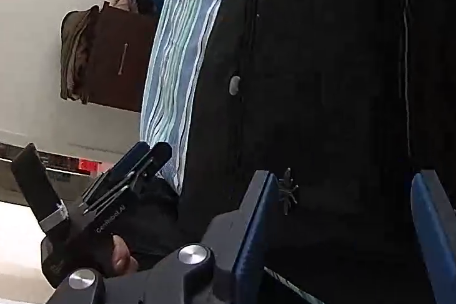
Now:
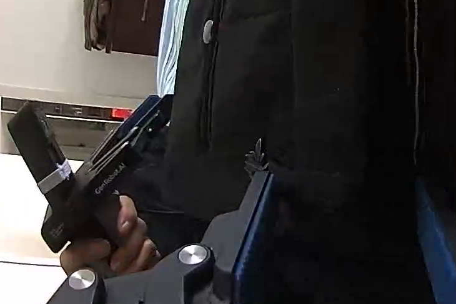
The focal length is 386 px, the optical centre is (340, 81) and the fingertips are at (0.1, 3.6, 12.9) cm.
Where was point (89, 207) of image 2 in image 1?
[88, 246]
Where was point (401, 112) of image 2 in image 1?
[398, 146]
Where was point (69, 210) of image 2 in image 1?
[68, 248]
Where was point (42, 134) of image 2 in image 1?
[42, 174]
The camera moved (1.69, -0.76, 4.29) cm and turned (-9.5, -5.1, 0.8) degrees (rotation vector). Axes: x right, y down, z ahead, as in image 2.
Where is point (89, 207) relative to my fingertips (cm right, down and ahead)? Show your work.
Same point in image 1: (88, 246)
Lens distortion: noticeable, but triangulation still works here
Corrected for the turn = (88, 246) rotated by (9.5, 5.1, -0.8) degrees = (148, 171)
Parallax in x = 148 − 89 = 59 px
Pixels from centre = 148 − 340 = -192 px
Depth = (focal length × move right − pixels from centre × move ahead) / parallax = (386 × 1.69 − (-192) × 4.29) / 59 = (652.34 − (-823.68)) / 59 = 1476.02 / 59 = 25.0 cm
Right of the camera ≈ -20.2 cm
Down from the camera ≈ 10.1 cm
Offset = (right, down, depth) − fingertips = (-20.2, 10.1, 25.0) − (0.1, 3.6, 12.9) = (-20.3, 6.5, 12.1) cm
If I closed now, would that point be between the fingertips? no
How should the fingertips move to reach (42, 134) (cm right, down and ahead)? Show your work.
Same point in image 1: (42, 174)
Lens distortion: too large to triangulate
Depth by eye ≈ 23.7 cm
Right of the camera ≈ -23.8 cm
Down from the camera ≈ 4.2 cm
Offset = (right, down, depth) − fingertips = (-23.8, 4.2, 23.7) − (0.1, 3.6, 12.9) = (-23.9, 0.6, 10.8) cm
If I closed now, would that point be between the fingertips? no
